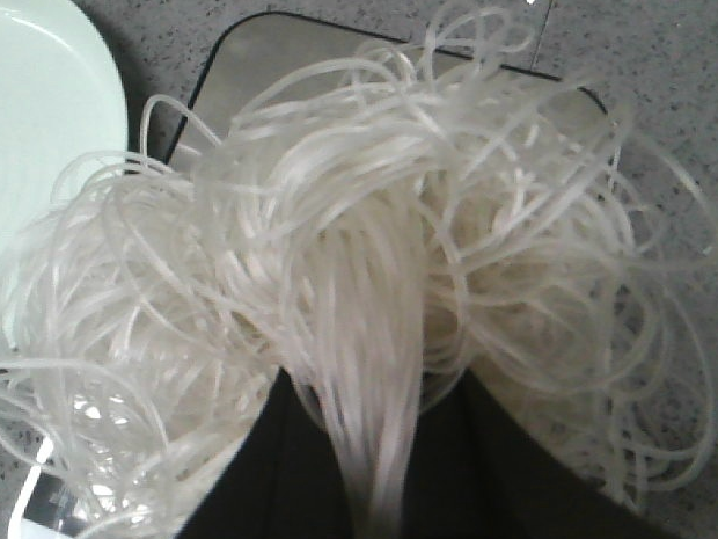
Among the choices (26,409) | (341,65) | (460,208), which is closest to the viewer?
(460,208)

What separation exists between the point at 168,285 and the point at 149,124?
0.12m

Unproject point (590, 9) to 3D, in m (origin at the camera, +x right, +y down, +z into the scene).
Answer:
(0.096, -0.107, 0.235)

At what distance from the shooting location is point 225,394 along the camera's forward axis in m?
0.12

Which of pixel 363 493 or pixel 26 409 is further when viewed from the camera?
pixel 26 409

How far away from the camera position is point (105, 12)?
0.24 metres

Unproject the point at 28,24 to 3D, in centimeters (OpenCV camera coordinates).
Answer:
(-13.4, -9.9, 23.1)

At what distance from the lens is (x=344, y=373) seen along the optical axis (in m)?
0.09

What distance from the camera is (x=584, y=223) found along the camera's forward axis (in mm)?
122

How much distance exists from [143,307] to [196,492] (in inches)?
1.64

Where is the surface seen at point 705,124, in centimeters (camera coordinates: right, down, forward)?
(13.4, -5.6, 22.0)

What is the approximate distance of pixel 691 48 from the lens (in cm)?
22.9

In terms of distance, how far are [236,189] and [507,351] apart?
64 millimetres

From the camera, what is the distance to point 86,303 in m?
0.13

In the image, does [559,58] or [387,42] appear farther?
[559,58]

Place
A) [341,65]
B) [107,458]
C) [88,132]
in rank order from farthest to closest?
[88,132] → [341,65] → [107,458]

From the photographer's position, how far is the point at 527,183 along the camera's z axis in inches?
4.60

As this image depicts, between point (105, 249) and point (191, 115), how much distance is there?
6.7 cm

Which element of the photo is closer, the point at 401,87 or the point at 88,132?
the point at 401,87

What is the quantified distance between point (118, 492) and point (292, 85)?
0.420 ft

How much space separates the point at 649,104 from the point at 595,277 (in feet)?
0.45

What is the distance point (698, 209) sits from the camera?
211 millimetres

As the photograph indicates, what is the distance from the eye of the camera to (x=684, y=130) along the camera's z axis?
220 millimetres
